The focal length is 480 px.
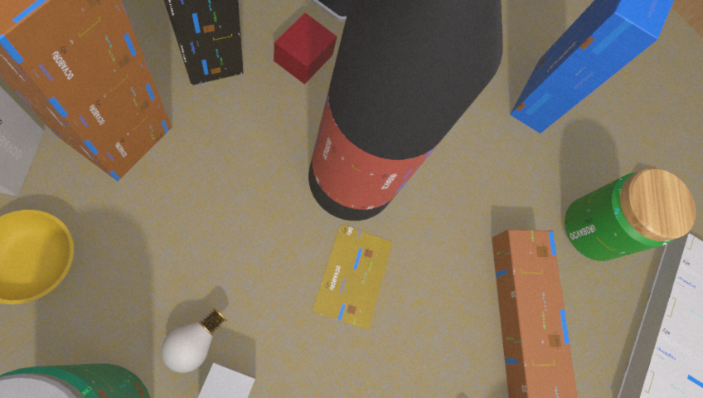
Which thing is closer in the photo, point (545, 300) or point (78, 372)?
point (78, 372)

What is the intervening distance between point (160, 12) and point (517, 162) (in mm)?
408

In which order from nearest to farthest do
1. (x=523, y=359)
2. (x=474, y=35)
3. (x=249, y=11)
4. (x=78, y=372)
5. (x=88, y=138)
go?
(x=474, y=35), (x=78, y=372), (x=88, y=138), (x=523, y=359), (x=249, y=11)

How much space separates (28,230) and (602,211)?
505mm

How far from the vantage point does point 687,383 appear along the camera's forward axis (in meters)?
0.443

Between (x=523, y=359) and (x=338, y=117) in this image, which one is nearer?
(x=338, y=117)

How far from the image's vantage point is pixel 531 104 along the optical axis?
0.503m

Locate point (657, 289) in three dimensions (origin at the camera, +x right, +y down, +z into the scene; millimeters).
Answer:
(313, 93, 491)

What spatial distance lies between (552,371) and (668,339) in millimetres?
131

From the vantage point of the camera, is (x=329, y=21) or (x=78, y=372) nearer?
(x=78, y=372)

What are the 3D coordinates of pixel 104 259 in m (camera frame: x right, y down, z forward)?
(-0.214, 0.052, 0.415)

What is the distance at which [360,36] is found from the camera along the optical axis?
24.4 centimetres

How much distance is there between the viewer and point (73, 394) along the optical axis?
259 mm

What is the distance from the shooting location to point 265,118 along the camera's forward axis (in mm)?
482

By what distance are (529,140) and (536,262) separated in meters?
0.150

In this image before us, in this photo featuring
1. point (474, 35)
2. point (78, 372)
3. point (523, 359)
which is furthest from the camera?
point (523, 359)

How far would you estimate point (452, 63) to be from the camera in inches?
9.16

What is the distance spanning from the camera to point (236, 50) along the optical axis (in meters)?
0.451

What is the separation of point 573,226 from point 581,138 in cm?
11.8

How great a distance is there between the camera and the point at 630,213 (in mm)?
413

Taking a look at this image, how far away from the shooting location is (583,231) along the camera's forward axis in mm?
470

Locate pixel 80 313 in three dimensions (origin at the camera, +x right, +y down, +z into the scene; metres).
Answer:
(-0.225, 0.095, 0.399)

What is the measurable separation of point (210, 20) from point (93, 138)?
0.440ft
